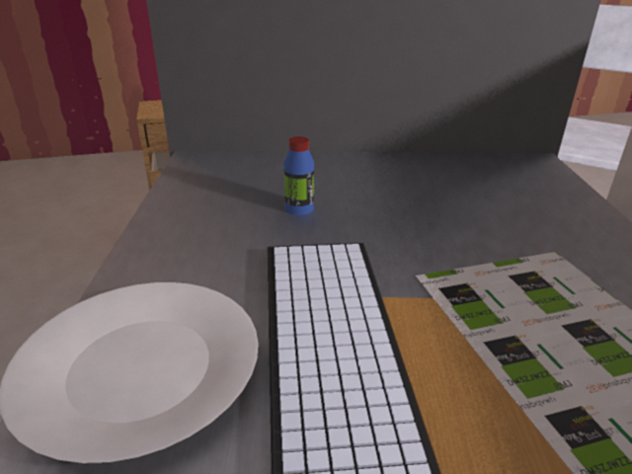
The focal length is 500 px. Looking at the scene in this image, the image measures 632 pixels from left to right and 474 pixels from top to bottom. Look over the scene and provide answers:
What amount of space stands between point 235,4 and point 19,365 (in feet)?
2.183

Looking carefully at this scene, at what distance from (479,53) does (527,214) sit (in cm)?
32.6

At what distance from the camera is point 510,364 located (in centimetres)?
49.5

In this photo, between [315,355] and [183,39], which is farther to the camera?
[183,39]

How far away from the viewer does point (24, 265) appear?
1.809 meters

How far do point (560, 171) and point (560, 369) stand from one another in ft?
1.779

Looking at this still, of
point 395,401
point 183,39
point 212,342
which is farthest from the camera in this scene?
point 183,39

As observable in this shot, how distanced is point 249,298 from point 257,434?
7.46 inches

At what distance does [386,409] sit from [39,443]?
282 mm

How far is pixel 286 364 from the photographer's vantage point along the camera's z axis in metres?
0.469

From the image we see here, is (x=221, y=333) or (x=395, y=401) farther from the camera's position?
(x=221, y=333)

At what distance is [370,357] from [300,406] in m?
0.088

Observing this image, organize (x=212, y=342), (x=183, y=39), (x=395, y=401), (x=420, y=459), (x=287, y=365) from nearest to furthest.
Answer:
(x=420, y=459) < (x=395, y=401) < (x=287, y=365) < (x=212, y=342) < (x=183, y=39)

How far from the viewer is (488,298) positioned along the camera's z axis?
0.587 m

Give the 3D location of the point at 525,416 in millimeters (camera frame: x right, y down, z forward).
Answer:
(187, 160, 442)

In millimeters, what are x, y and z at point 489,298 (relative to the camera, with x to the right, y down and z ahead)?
(205, 73, 587)

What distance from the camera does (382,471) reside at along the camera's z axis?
379 mm

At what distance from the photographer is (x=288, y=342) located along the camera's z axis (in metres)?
0.496

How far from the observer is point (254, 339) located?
49.6 centimetres

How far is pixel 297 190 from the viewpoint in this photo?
74.2 cm

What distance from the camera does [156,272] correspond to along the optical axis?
0.629 m

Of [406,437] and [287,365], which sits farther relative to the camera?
[287,365]

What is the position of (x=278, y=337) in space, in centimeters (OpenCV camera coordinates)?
(-3.7, 10.1, 50.2)
